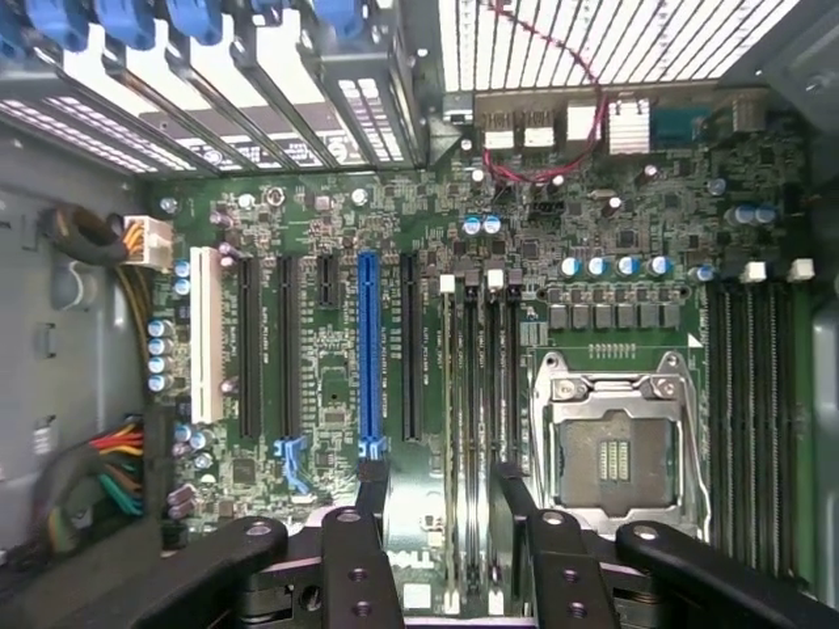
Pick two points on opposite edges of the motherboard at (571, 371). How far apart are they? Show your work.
Real span ~ 31.6 cm
Endpoints: (160, 399), (804, 356)
Span in pixels = sqrt((804 - 160)**2 + (399 - 356)**2) = 645 px
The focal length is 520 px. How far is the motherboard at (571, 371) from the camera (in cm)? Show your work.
Distance = focal length * real span / span in pixels = 520 * 31.6 / 645 = 25.5 cm
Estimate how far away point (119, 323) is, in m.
0.253
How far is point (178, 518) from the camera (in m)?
0.255
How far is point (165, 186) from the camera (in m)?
0.267
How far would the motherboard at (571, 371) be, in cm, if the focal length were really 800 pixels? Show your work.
Distance = focal length * real span / span in pixels = 800 * 31.6 / 645 = 39.2 cm
